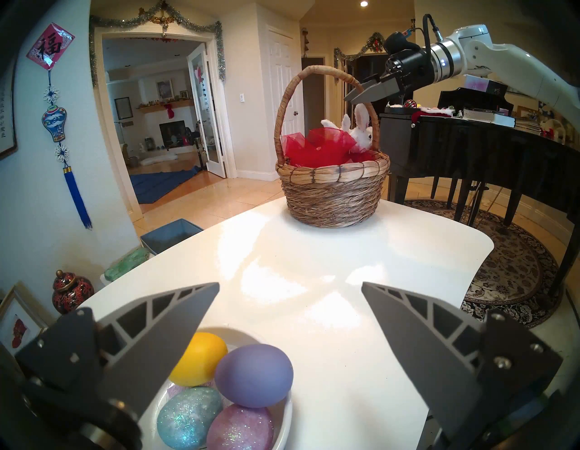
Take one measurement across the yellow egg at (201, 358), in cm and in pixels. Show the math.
Real size: about 4.5 cm
Edge pixels: (185, 386), (216, 335)
Size in pixels = sqrt((216 - 185)^2 + (386 - 335)^2) = 60 px
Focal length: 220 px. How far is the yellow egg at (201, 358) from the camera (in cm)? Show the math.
Depth = focal length * real size / size in pixels = 220 * 4.5 / 60 = 16.5 cm
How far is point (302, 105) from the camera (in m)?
3.556
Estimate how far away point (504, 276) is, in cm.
125.4
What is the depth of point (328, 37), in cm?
379.2
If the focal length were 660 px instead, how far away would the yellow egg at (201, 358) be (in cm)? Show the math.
Depth = focal length * real size / size in pixels = 660 * 4.5 / 60 = 49.5 cm
